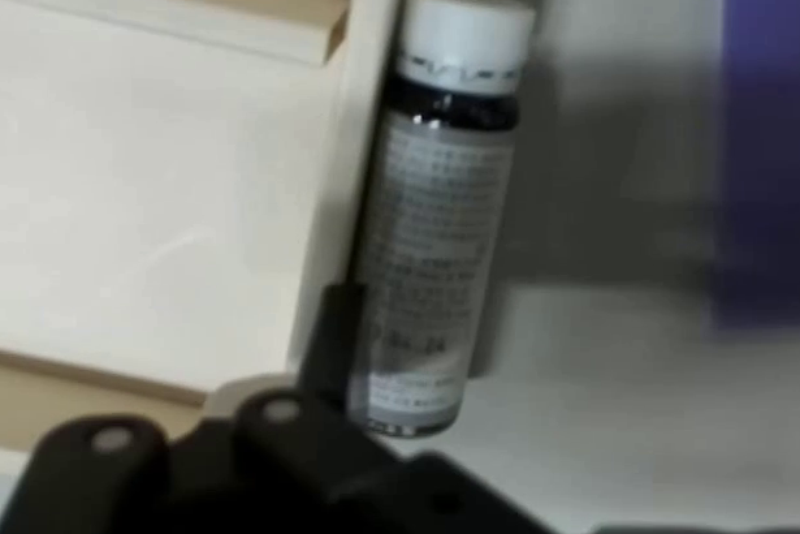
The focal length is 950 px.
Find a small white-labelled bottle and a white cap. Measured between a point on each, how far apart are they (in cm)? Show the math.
Small white-labelled bottle: at (441, 162), depth ~ 15.5 cm
White cap: at (465, 38), depth ~ 15.0 cm
Offset in the image plane ~ 2.0 cm
Depth offset = 15.5 - 15.0 = 0.5 cm
Distance = sqrt(offset in the image plane**2 + depth offset**2) = sqrt(2.0**2 + 0.5**2) = 2.1 cm
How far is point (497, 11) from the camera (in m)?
0.15
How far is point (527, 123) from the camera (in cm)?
17.3
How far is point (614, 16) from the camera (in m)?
0.17
